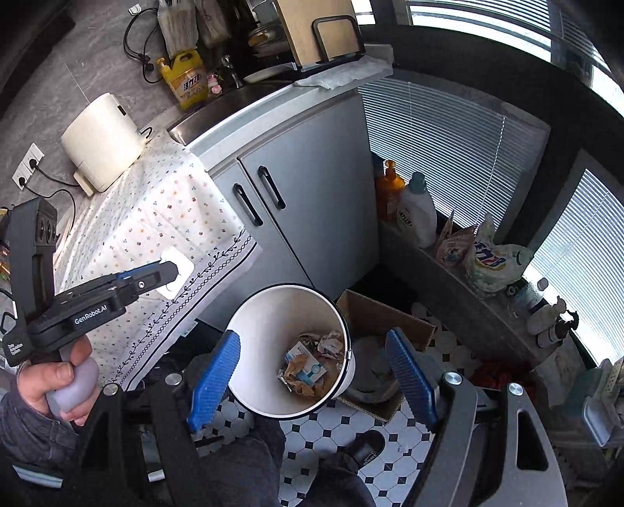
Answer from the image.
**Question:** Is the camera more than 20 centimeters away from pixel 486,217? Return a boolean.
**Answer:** true

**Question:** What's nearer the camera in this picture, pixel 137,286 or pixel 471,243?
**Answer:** pixel 137,286

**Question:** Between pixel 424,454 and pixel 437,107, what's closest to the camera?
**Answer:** pixel 437,107

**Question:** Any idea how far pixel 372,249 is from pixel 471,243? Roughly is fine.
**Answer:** 43 centimeters

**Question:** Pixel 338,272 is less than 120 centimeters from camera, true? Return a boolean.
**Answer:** true

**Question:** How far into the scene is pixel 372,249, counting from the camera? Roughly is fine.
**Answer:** 95 centimeters

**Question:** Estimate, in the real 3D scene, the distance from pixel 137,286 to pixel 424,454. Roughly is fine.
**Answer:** 109 centimeters

